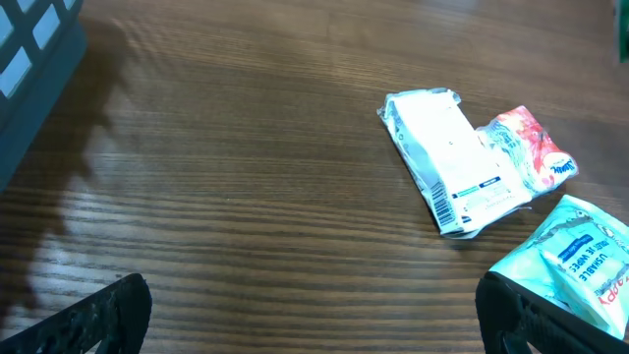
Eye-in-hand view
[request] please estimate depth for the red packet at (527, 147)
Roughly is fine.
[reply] 26 centimetres
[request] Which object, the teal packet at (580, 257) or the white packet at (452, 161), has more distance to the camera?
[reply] the white packet
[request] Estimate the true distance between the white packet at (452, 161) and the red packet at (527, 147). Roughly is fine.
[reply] 7 centimetres
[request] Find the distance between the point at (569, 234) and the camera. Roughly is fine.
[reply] 21 centimetres
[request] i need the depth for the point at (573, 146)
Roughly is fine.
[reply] 31 centimetres
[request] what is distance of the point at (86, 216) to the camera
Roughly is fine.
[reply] 19 centimetres
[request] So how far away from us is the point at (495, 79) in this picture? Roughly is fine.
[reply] 34 centimetres
